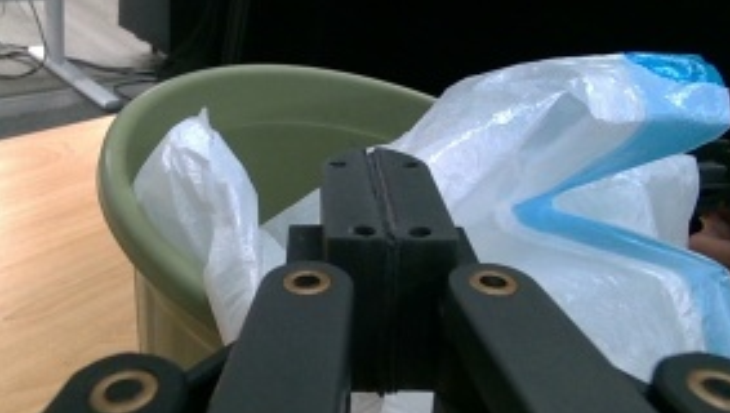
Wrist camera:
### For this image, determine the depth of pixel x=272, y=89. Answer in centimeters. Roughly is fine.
Roughly 30 cm.

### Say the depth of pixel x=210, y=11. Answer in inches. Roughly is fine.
The depth is 71 in.

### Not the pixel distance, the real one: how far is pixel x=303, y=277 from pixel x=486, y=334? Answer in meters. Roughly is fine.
About 0.03 m, straight-line.

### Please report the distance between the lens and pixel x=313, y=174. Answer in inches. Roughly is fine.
Close to 13 in.

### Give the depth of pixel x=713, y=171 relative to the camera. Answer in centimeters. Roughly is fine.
30 cm or so.

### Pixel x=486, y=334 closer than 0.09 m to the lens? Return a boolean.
True

